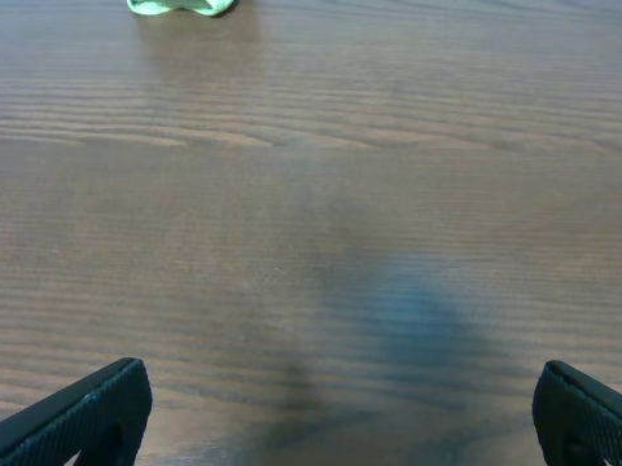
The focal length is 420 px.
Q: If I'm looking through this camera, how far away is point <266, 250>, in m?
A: 0.252 meters.
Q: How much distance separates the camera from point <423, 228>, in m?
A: 0.257 meters.
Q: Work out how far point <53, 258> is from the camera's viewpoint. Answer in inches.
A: 10.0 inches.
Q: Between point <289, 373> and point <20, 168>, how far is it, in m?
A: 0.237 meters.
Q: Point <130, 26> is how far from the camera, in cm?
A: 41.2 centimeters.
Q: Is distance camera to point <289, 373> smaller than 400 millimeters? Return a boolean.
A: True
